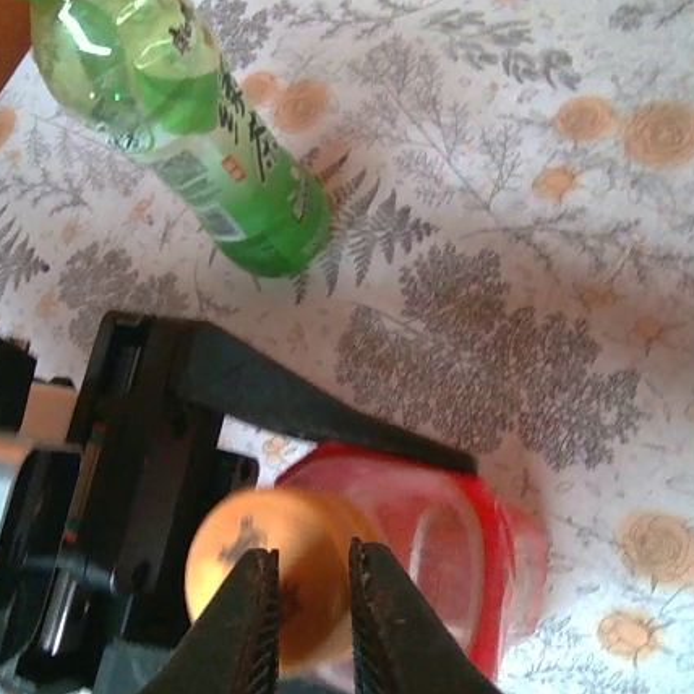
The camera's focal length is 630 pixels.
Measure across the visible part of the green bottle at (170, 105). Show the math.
Actual size ~ 5.6 cm
Edges: (115, 145), (226, 66)
Apparent size = sqrt((226 - 115)**2 + (145 - 66)**2) = 136 px
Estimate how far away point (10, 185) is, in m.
0.510
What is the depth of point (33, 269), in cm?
47.1
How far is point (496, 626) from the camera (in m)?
0.138
